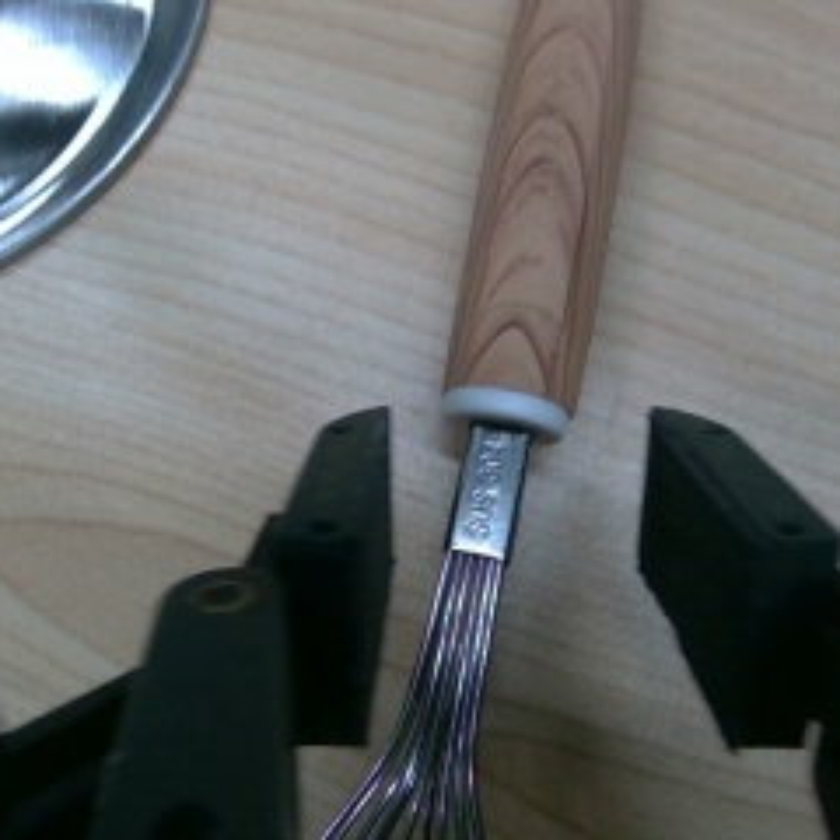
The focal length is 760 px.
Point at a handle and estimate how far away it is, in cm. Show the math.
Pixel: (544, 201)
Edge pixels: (480, 198), (607, 221)
Apparent size = √((607 − 480)² + (221 − 198)²) = 129 px
True size ≈ 2.2 cm
Depth = focal length × true size / apparent size = 760 × 2.2 / 129 = 13.0 cm
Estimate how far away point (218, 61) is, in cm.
14.9
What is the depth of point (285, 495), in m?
0.130
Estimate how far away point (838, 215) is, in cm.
14.3
